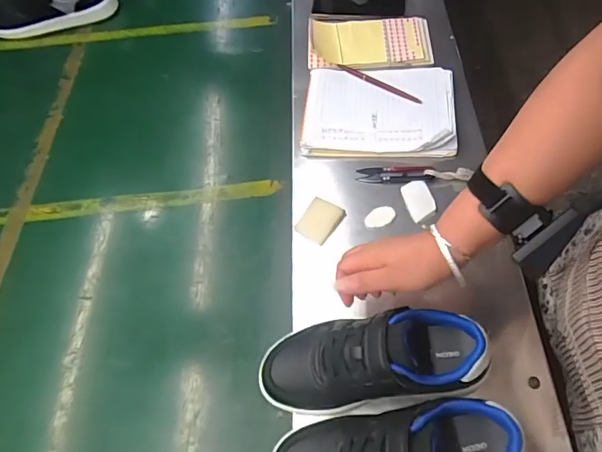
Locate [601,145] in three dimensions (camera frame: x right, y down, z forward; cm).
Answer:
(23.7, -6.2, 32.7)

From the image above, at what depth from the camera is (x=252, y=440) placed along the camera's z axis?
53.2 cm

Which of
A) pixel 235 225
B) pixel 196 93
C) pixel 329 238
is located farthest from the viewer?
pixel 196 93

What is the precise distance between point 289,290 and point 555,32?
65.07 inches

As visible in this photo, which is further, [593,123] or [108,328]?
[108,328]

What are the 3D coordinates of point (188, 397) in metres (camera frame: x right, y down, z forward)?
(-0.114, 0.180, 0.565)

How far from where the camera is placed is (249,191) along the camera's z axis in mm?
665

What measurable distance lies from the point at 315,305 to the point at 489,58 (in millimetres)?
1264

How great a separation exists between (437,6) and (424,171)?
0.322 meters

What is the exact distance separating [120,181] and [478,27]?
1.331 metres

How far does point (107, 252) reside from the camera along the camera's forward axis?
662 mm

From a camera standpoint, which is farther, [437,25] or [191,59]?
[191,59]

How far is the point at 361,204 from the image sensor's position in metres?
0.593

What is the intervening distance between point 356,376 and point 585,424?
23.4cm

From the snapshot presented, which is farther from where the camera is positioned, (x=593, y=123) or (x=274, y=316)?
(x=274, y=316)

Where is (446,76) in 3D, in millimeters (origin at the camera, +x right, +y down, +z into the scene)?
(217, -222, 648)

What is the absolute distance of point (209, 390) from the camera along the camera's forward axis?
0.564m

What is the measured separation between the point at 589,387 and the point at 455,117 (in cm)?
37.1

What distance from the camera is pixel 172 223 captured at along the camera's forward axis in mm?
673

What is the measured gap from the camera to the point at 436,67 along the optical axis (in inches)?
25.83

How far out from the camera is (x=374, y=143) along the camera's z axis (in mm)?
625

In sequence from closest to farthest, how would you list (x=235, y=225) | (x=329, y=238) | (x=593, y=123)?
1. (x=593, y=123)
2. (x=329, y=238)
3. (x=235, y=225)

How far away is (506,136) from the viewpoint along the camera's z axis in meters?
0.368
